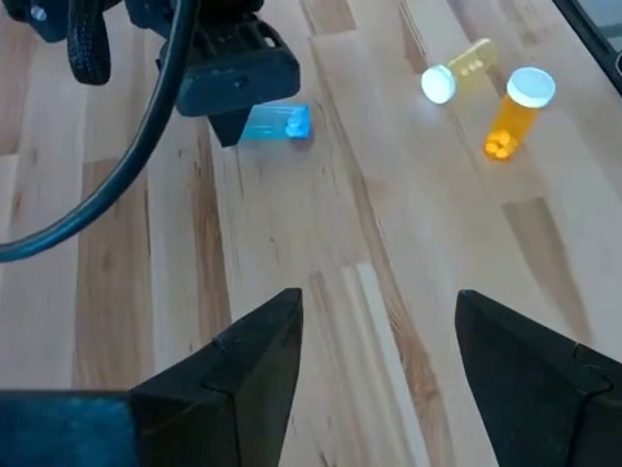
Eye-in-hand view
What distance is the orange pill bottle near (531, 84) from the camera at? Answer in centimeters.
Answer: Its depth is about 24.8 centimeters.
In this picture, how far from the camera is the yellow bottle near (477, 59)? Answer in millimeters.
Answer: The depth is 325 millimeters.
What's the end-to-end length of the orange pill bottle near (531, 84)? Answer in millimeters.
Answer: I'd say 65 millimeters.
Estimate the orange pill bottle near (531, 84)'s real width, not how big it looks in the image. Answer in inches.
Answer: Maybe 0.9 inches.
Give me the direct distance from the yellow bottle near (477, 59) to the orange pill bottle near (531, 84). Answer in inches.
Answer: The distance is about 3.6 inches.
